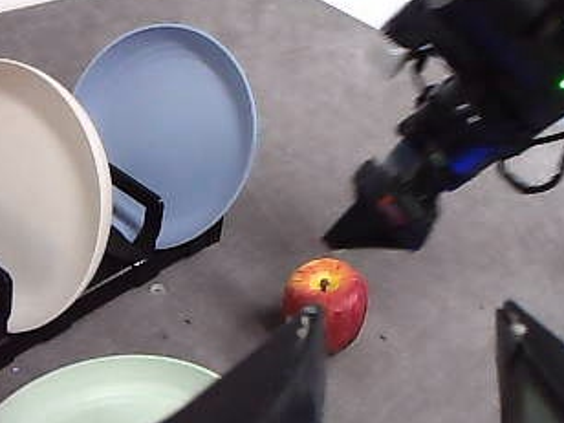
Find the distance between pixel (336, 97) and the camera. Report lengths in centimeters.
102.9
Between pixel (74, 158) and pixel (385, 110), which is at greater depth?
pixel (385, 110)
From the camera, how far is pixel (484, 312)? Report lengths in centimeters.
76.5
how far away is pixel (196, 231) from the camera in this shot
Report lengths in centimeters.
72.3
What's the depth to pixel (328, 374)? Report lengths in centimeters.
68.6
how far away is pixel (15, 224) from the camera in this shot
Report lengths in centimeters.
67.1
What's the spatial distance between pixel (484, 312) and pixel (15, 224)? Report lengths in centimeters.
40.7
